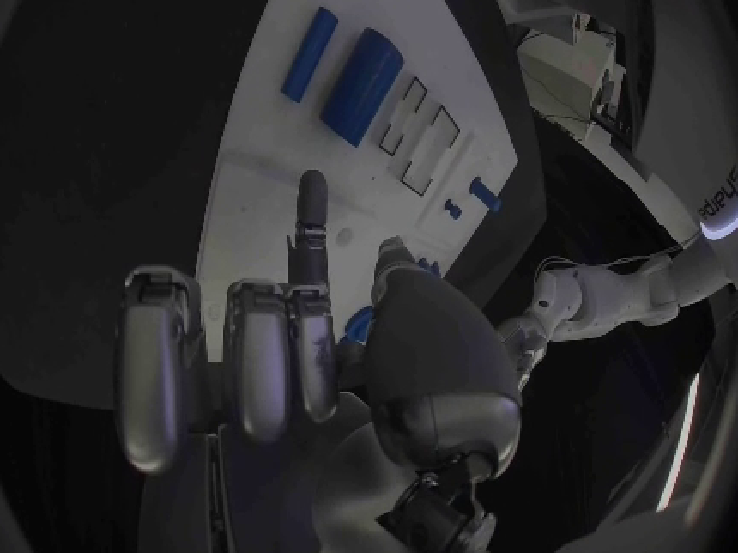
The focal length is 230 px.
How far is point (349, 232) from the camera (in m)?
0.24
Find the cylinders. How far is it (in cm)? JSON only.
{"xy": [359, 85], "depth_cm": 13.3}
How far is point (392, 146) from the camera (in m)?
0.19
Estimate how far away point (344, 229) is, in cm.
23.2
